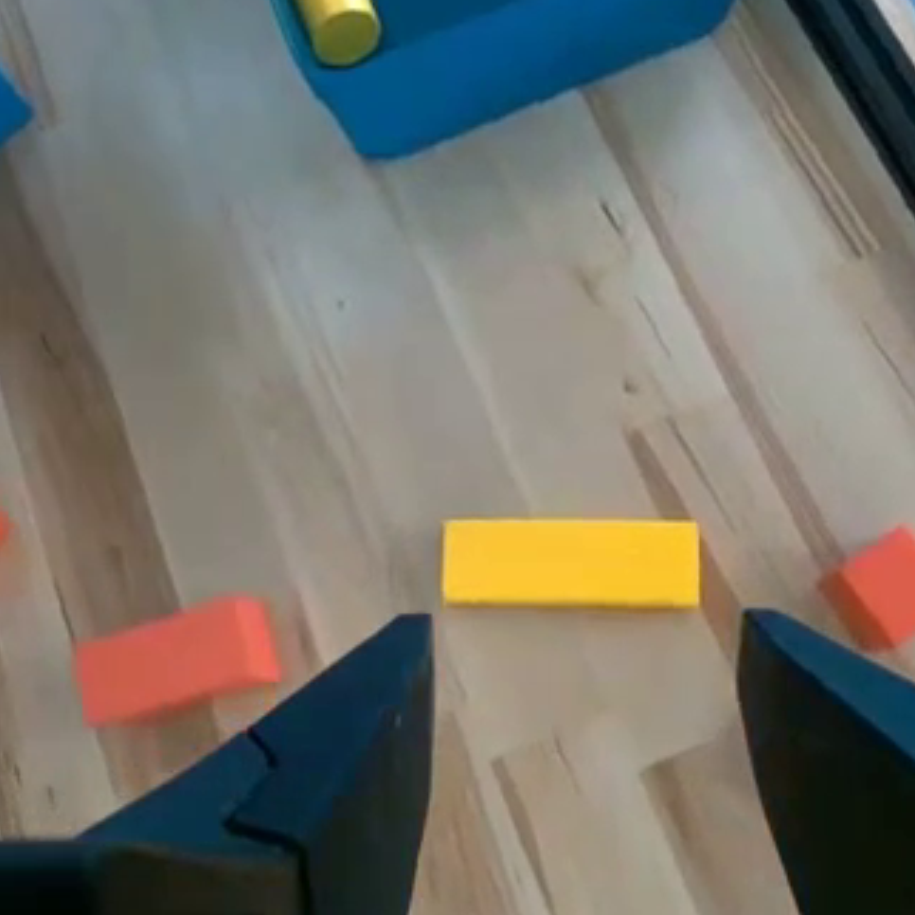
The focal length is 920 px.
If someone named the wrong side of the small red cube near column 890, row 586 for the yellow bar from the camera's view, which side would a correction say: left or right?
left
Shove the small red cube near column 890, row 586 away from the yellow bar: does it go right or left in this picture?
right
